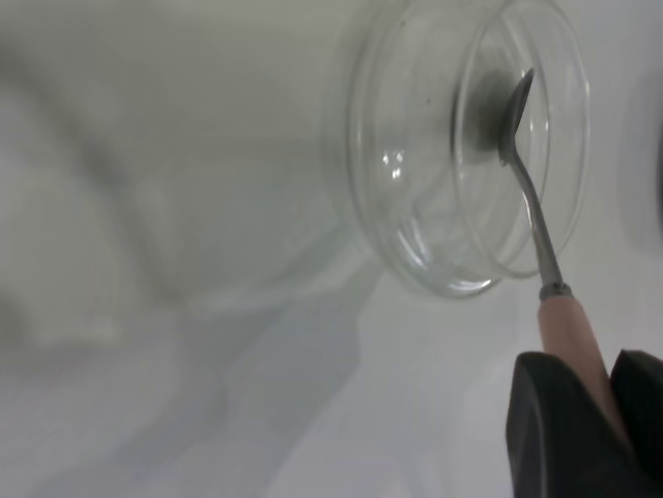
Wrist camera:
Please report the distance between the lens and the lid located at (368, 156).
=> Depth: 16.4cm.
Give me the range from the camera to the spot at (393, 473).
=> 18.7cm, roughly.
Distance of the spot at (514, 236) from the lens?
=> 21.9cm, roughly.
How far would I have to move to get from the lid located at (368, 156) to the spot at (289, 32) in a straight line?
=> 3.7cm or so.
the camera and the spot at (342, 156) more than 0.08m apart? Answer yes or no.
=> Yes.
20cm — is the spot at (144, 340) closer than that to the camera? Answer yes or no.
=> Yes.
